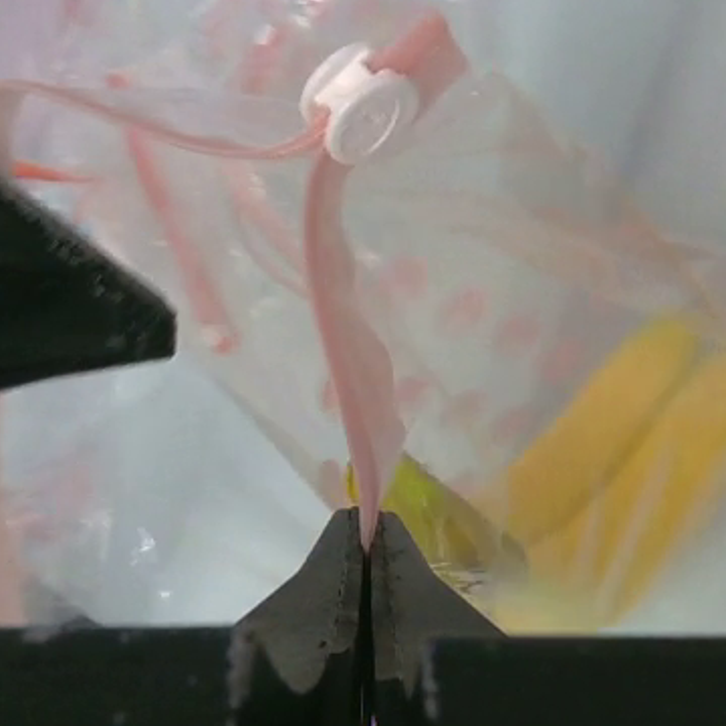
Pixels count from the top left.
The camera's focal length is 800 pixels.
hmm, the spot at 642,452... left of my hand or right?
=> Right
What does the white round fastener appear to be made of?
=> Plastic
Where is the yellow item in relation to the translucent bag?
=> The yellow item is inside the translucent bag.
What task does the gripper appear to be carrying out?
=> Pulling a bag's drawstring
